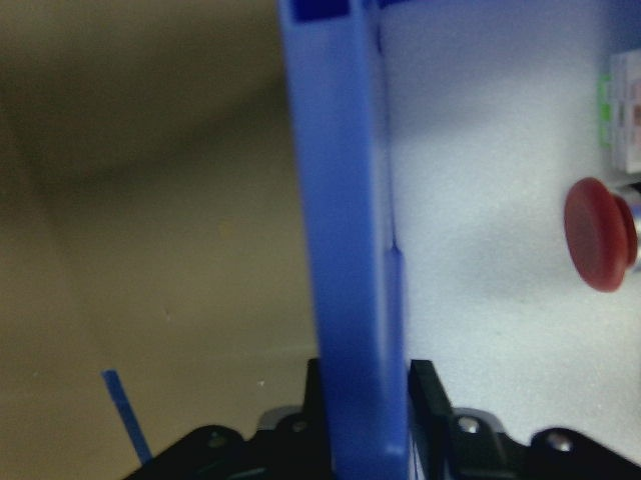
Find the distance between the spot at pixel (158, 220) and the spot at pixel (209, 92). (in millimeters) A rough figure will do.

70 mm

In this image, which is closer: the spot at pixel (409, 113) or the spot at pixel (283, 347)?

the spot at pixel (409, 113)

Give the 3D distance separating the spot at pixel (409, 113) and the spot at pixel (514, 183). (in millimeters) A rough figure will do.

57 mm

Who is nearer to the camera, the spot at pixel (514, 183) or the spot at pixel (68, 279)?

the spot at pixel (514, 183)

distance camera the spot at pixel (582, 404)
(in millimeters) A rough figure will do.

238 mm

How far away from the viewer does the spot at pixel (209, 92) sit (millimeters)? A rough figure will do.

212 mm

How long would a straight line from the spot at pixel (582, 404) to the spot at pixel (68, 279) be (millimeters)? A rough figure will do.

281 mm

